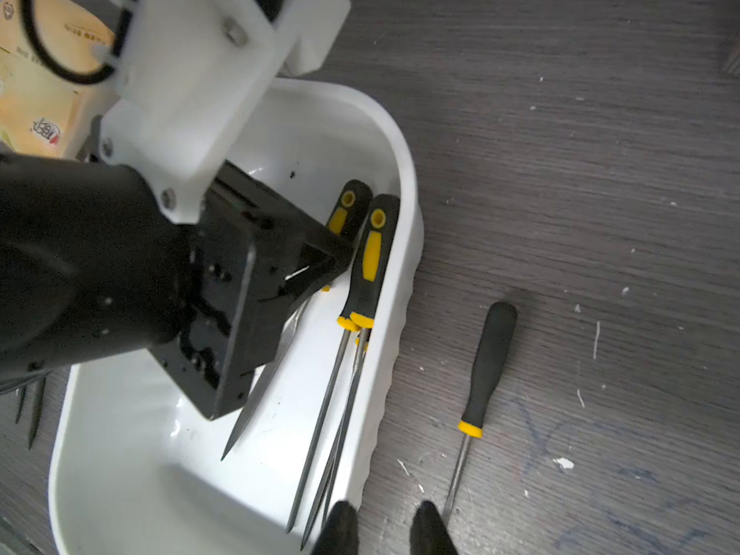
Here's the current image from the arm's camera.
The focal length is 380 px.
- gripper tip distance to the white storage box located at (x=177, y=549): 19.0 centimetres
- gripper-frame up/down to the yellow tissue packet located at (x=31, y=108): up by 8.5 centimetres
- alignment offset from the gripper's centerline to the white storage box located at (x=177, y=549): left by 12.3 centimetres and down by 12.6 centimetres
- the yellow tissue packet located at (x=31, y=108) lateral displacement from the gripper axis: left by 24.5 centimetres
